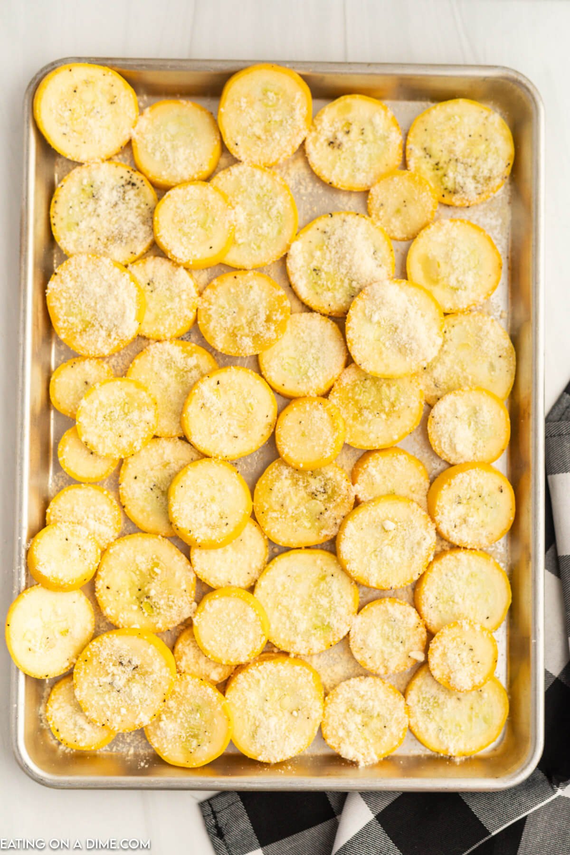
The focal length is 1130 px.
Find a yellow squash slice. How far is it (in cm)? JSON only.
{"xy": [274, 707], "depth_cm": 69.2}
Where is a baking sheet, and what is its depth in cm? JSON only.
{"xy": [332, 661], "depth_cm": 71.1}
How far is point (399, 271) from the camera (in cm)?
71.9
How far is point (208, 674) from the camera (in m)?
0.700
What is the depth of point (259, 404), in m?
0.697
